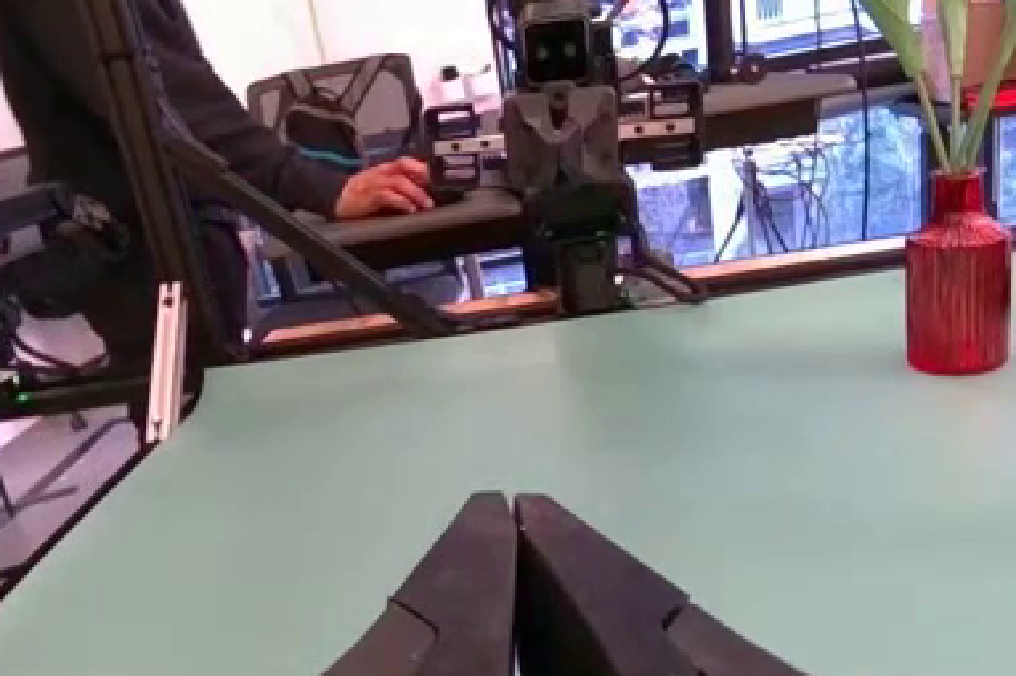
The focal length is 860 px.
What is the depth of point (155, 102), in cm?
73.3
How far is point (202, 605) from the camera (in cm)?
45.2
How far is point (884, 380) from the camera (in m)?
0.560
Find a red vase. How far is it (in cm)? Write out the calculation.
Position in the image: (961, 247)
Edges: (957, 176), (957, 375)
Apparent size = 375 - 176 = 199 px
True size ≈ 12.5 cm
Distance from the camera = focal length · true size / apparent size = 860 · 12.5 / 199 = 54.0 cm
